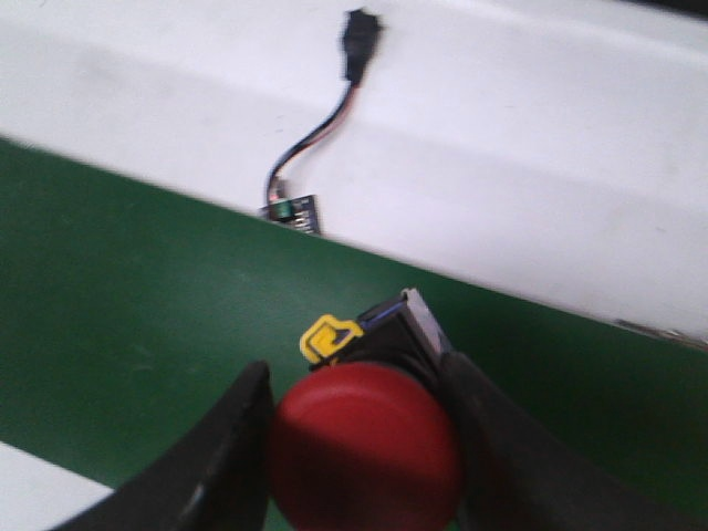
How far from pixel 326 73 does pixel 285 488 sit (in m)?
0.277

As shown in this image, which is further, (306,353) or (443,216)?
(443,216)

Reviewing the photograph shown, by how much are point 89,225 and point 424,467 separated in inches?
9.38

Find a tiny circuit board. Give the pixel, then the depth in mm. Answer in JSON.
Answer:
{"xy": [293, 209], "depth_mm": 313}

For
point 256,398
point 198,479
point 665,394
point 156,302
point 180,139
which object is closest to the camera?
point 198,479

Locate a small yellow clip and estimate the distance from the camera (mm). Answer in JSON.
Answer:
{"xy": [329, 337], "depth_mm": 135}

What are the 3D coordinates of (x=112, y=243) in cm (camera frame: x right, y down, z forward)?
(-12.1, -0.5, 26.9)

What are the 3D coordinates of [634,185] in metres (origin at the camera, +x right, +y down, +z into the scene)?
(0.150, -0.037, 0.297)

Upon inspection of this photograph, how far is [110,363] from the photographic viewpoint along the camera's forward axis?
268mm

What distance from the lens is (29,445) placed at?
0.274 metres

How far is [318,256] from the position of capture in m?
0.252

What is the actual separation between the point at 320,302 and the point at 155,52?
0.685ft

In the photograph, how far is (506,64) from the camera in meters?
0.311

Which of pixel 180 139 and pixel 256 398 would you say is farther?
pixel 180 139

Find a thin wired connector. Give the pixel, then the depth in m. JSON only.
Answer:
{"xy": [321, 133], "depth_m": 0.318}

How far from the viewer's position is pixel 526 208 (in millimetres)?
305

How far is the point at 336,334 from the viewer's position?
13.5 centimetres

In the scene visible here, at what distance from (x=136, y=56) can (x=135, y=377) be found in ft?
0.674

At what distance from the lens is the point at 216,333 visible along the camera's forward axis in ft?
0.852

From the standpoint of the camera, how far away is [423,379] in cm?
11.5

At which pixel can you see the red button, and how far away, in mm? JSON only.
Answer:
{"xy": [365, 453], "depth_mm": 90}
